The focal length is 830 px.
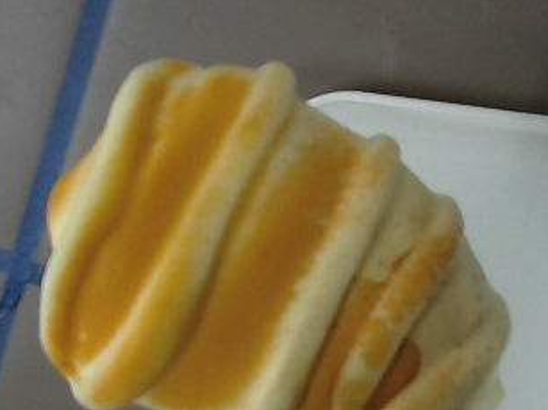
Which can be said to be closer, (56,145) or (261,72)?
(261,72)

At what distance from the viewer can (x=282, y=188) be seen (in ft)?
0.484

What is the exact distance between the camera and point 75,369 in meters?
0.145

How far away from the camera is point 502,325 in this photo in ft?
0.502

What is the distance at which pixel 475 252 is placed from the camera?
33.6 cm

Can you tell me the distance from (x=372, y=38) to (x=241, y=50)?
0.167 ft

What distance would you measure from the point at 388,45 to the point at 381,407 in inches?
7.74

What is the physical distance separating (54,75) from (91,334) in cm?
21.4

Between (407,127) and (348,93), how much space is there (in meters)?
0.027

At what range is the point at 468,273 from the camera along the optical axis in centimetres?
15.2

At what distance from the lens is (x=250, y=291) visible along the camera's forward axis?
0.145m

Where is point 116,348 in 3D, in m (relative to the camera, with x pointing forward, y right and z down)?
(0.142, -0.026, 0.024)

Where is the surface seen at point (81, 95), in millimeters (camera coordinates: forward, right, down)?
(338, -77, -44)

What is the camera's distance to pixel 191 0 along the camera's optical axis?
0.319m

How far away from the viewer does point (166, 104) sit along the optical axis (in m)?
0.151

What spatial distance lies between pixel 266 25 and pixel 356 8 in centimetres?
3.5

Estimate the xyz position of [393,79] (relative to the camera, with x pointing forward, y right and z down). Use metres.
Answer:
(0.318, 0.046, -0.049)

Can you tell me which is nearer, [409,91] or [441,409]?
[441,409]

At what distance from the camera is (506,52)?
30.8 centimetres

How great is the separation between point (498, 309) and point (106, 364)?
72 mm

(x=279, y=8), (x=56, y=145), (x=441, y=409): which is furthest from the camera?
(x=56, y=145)

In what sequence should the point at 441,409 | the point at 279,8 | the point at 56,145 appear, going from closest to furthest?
the point at 441,409
the point at 279,8
the point at 56,145

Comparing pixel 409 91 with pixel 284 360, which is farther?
pixel 409 91
